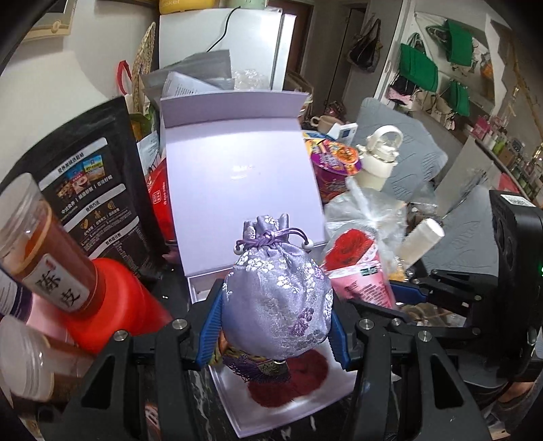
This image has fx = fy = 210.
Can you tell how far the point at (133, 277) is from the camera? -> Maybe 17.0cm.
Quick one: the point at (123, 324) or the point at (432, 318), which is farther out from the camera? -> My answer is the point at (432, 318).
Find the depth of the point at (245, 267). -> 9.8cm.
Is the gap between the camera and the point at (269, 127) smaller than 20cm? -> No
